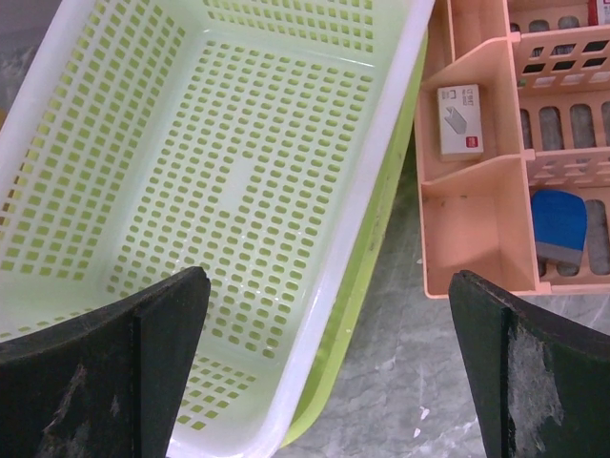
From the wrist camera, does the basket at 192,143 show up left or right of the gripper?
Left.
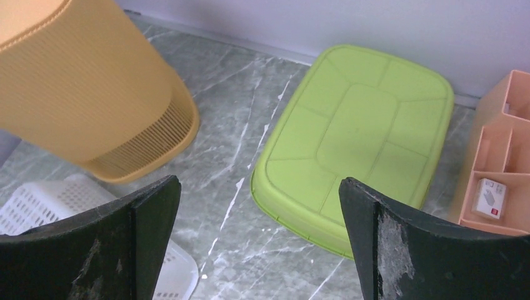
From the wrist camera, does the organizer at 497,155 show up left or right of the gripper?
Right.
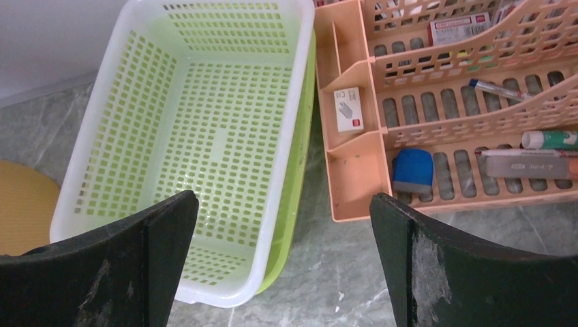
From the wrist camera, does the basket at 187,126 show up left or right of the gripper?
Left.
